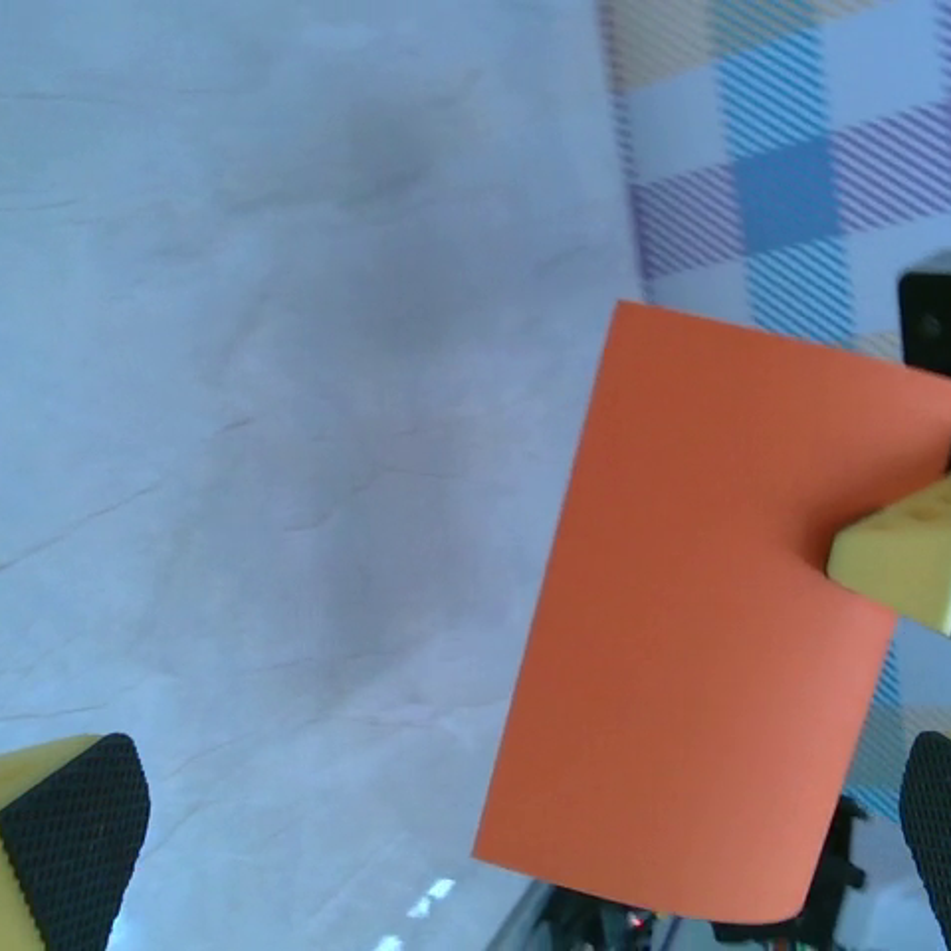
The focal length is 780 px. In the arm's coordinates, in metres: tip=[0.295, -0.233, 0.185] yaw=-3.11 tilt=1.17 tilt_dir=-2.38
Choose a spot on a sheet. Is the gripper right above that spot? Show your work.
Sheet: pixel (714, 634)
Where the gripper would land: left of the image
Error right in the image ≈ 0.155 m
Error up in the image ≈ 0.017 m
Image right, in the arm's axes = (cos(yaw), sin(yaw)) = (cos(-3.11), sin(-3.11)) = (-1.000, -0.032)
Image up, in the arm's axes = (-sin(yaw), cos(yaw)) = (0.032, -1.000)
Move = error right × image right + error up × image up = 0.155 × (-1.000, -0.032) + 0.017 × (0.032, -1.000) = (-0.154, -0.022) m
Goal = tip + move = (0.295, -0.233) + (-0.154, -0.022) = (0.141, -0.255) m
Length of the move = √((-0.154)² + (-0.022)²) = 0.156 m
Lined up (within 0.02 m)? 0.156 ≥ 0.02, so no
